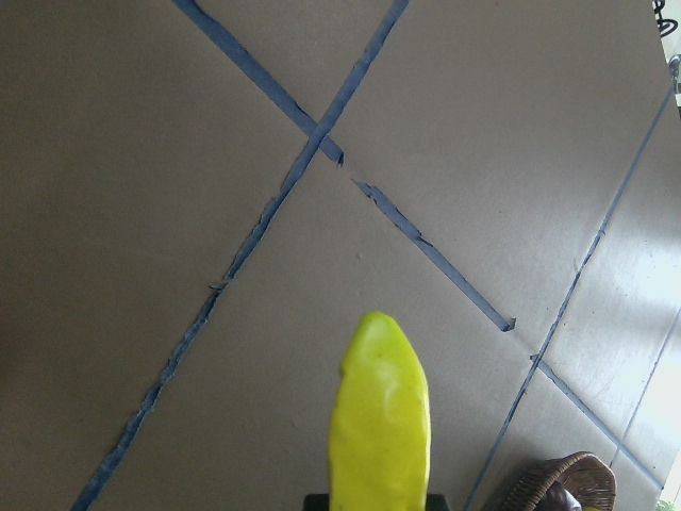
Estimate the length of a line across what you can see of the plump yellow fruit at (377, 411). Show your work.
True size ≈ 2.8 cm
Endpoints: (333, 411), (428, 411)
Apparent size = 428 - 333 = 95 px
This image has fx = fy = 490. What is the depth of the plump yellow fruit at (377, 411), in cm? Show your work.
Depth = focal length * true size / apparent size = 490 * 2.8 / 95 = 14.4 cm
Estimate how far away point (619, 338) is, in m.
0.698
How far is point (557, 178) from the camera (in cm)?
49.5
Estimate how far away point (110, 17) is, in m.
0.221
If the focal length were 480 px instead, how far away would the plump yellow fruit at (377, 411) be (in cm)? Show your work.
Depth = focal length * true size / apparent size = 480 * 2.8 / 95 = 14.1 cm
